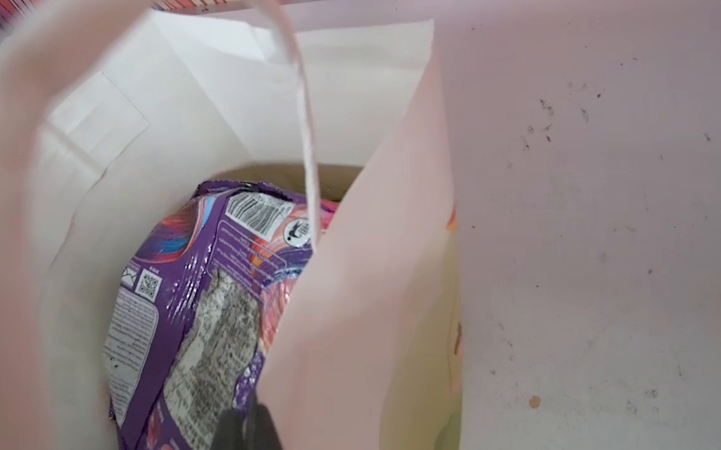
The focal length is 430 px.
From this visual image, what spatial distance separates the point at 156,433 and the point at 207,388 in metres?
0.038

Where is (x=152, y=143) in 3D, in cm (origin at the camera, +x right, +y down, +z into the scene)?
(-11.3, -4.2, 21.2)

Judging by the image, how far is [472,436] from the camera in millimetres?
333

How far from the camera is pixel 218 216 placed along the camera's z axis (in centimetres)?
20.5

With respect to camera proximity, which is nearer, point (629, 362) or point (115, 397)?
point (115, 397)

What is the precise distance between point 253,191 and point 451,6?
37.9 cm

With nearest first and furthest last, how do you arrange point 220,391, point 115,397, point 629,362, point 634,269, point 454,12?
point 220,391 < point 115,397 < point 629,362 < point 634,269 < point 454,12

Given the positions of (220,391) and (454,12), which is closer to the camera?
(220,391)

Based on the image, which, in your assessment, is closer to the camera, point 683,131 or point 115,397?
point 115,397

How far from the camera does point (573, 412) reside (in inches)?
13.25

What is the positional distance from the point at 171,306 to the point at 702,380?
1.079ft

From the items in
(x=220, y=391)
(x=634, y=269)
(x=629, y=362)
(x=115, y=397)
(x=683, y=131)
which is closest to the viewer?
(x=220, y=391)

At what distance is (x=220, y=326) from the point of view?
18.7cm

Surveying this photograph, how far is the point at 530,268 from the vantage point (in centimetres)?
37.5

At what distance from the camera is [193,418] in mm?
190

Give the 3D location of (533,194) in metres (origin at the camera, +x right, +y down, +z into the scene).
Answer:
(0.132, -0.026, 0.398)

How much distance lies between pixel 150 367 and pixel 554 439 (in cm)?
26.4

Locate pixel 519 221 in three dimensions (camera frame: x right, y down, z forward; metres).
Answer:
(0.119, -0.005, 0.390)

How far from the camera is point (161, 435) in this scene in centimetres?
18.9

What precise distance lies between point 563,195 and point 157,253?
1.054ft

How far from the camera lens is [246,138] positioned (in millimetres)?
232

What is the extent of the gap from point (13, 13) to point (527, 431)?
2.964ft

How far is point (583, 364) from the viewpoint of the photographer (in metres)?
0.347
